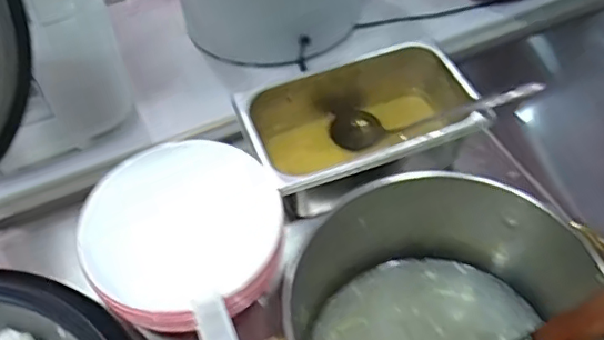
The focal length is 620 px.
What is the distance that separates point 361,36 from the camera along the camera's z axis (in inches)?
35.72

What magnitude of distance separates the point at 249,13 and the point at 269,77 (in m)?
0.101

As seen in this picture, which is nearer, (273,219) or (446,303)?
(273,219)

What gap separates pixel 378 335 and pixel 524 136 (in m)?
1.417

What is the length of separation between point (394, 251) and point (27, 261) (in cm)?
55.7

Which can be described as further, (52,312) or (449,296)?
(449,296)

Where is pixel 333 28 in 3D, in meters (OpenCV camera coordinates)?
(0.047, -0.211, 0.931)

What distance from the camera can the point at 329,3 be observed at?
920 millimetres

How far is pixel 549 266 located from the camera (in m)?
0.649

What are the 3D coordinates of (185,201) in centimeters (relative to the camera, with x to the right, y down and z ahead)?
(-11.8, 3.2, 63.5)

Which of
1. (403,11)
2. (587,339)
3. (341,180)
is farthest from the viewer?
(403,11)

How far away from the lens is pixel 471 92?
71.6cm

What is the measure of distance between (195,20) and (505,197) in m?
0.515

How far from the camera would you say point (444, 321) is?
71.7cm

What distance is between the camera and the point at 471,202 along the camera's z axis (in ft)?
2.266

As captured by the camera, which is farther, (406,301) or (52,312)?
(406,301)

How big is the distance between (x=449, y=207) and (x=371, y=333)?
16.9cm

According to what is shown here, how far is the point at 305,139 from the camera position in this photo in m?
0.769

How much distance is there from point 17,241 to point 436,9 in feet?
2.391

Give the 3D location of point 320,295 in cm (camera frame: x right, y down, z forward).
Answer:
(2.2, 14.8, 74.0)

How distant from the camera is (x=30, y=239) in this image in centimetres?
94.2

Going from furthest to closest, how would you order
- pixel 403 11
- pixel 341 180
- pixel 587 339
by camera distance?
pixel 403 11, pixel 341 180, pixel 587 339

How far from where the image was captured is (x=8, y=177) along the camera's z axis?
30.83 inches
